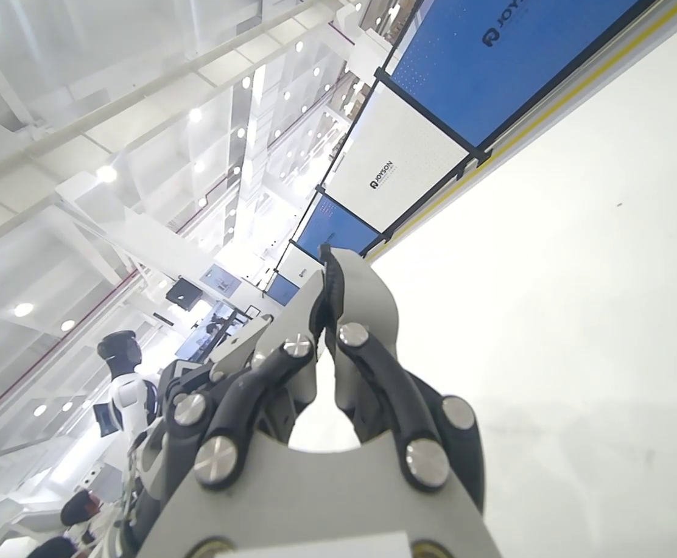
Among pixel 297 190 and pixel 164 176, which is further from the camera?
pixel 297 190

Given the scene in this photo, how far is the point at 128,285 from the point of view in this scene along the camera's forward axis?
7519 millimetres

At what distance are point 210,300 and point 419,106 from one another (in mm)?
5179

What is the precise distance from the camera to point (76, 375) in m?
7.24

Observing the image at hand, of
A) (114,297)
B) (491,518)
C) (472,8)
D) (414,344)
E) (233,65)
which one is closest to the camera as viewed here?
(491,518)

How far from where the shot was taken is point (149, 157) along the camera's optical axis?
6.22 m

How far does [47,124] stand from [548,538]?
8.08 m

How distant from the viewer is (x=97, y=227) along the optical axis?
5213mm

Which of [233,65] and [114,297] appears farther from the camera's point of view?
[114,297]

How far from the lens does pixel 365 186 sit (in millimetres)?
2931

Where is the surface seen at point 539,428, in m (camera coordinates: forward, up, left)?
(0.169, -0.089, -0.121)

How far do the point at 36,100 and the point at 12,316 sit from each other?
179.87 inches

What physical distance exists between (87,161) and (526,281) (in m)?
7.09

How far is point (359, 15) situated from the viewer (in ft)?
28.23

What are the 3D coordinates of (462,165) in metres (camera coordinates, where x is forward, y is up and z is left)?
(2.372, 0.977, -1.073)

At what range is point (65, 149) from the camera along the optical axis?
4.82m

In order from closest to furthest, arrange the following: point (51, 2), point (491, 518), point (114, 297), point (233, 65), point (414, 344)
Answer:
point (491, 518) < point (414, 344) < point (51, 2) < point (233, 65) < point (114, 297)

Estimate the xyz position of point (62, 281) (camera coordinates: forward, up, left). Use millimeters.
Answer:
(6331, -54, 6648)

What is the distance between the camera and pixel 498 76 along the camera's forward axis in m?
1.85

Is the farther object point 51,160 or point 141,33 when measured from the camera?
point 141,33

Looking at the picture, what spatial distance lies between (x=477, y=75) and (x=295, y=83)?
8.40m

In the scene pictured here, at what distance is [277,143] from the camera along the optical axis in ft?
27.25

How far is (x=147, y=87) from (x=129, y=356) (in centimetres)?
682.7
